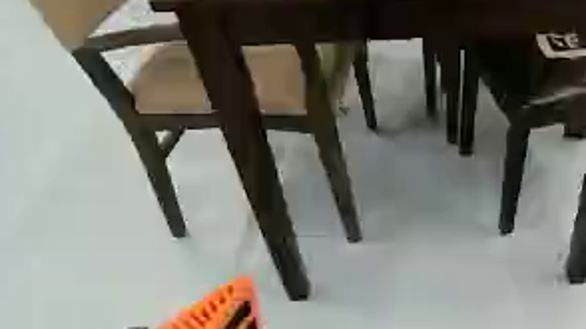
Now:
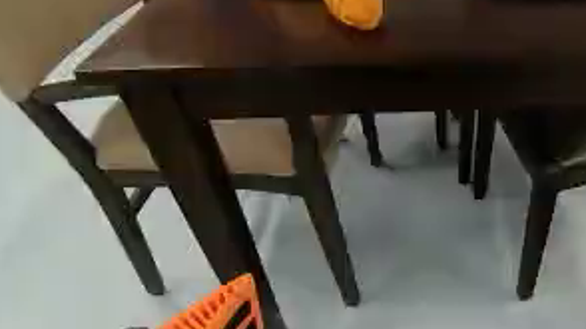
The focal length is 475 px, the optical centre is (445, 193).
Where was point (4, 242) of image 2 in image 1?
[35, 199]
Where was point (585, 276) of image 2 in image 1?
[559, 215]
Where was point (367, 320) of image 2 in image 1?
[368, 253]
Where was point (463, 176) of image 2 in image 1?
[451, 136]
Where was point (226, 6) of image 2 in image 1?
out of view
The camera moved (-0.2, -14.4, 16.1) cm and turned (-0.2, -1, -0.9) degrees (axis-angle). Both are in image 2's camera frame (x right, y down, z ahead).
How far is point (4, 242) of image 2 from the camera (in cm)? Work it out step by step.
Same point in image 1: (35, 199)
Lens distortion: too large to triangulate
Depth: about 133.4 cm
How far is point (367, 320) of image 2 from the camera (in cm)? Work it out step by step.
Same point in image 1: (368, 253)
Lens distortion: small
Without the rotation = (368, 253) rotated by (0.2, 1, 0.9) degrees = (376, 250)
Parallax in y = 250 - 320 = -70 px
Pixels from centre = 250 - 193 = 57 px
Depth = (focal length * move down - pixels from centre * move ahead) / parallax = (475 * (-14.4) - 57 * 16.1) / (-70) = (-6840 - 917.7) / (-70) = -7757.7 / (-70) = 110.8 cm
